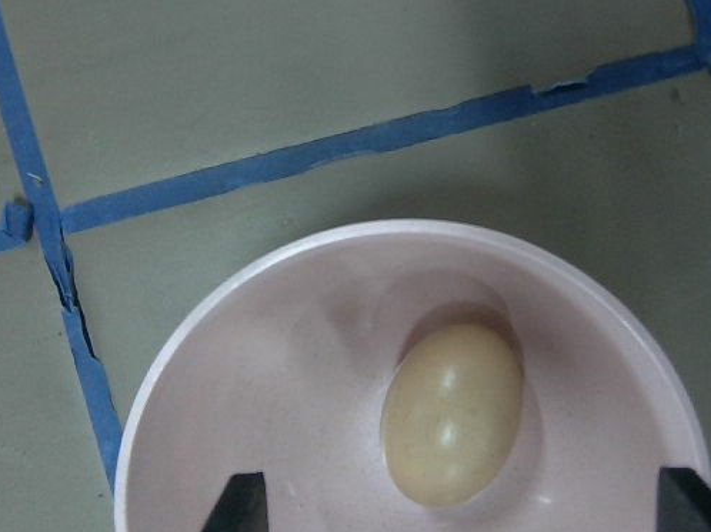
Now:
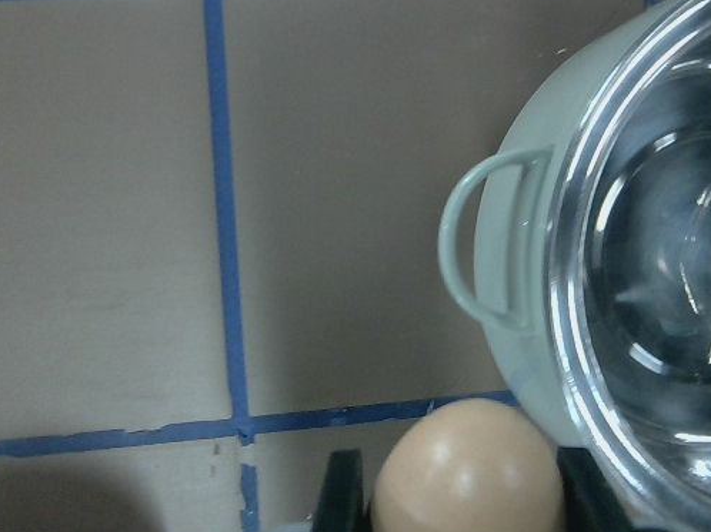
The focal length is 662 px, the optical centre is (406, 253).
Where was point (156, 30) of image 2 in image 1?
out of view
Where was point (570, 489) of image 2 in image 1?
on the gripper
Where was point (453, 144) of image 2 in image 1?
out of view
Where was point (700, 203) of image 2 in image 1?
out of view
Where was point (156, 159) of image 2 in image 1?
out of view
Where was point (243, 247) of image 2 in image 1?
out of view
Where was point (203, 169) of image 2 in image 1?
out of view
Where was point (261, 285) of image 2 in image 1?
out of view
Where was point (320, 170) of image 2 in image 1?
out of view
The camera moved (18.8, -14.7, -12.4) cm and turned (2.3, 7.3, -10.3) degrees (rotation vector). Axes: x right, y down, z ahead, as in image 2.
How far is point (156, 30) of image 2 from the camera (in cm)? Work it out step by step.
Same point in image 1: out of view, so can't triangulate
Estimated depth ≈ 34.8 cm
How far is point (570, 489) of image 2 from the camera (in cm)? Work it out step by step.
Same point in image 1: it moves with the camera, so can't triangulate
Estimated depth ≈ 14.1 cm
